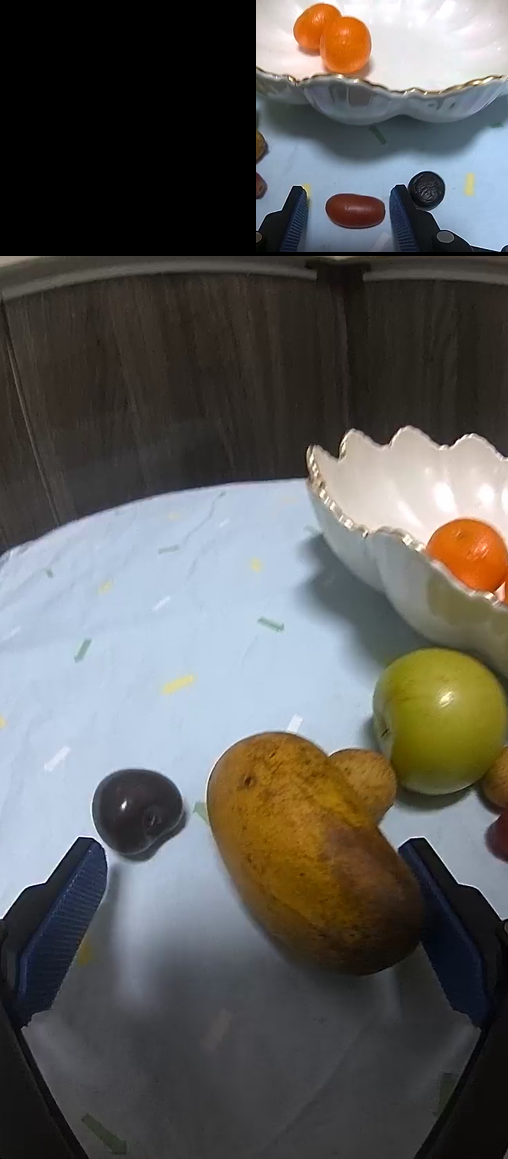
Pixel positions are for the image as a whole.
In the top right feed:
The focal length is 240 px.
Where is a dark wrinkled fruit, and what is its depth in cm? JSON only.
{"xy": [427, 189], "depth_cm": 12.1}
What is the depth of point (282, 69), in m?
0.196
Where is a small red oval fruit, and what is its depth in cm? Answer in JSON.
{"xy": [355, 210], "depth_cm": 11.5}
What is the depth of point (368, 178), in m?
0.139
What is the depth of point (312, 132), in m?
0.164
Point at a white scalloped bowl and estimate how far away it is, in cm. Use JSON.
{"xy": [461, 102], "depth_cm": 9.8}
